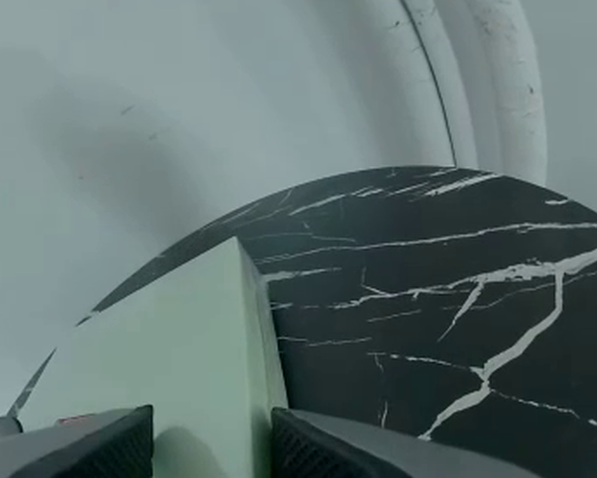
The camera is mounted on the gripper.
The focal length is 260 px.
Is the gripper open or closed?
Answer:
The gripper is open, with a gap between its fingers.
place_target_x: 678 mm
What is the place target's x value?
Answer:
678 mm
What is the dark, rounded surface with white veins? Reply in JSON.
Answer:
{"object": "round black marble-patterned tabletop"}
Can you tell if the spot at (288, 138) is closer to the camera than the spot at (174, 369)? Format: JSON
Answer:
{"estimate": false}
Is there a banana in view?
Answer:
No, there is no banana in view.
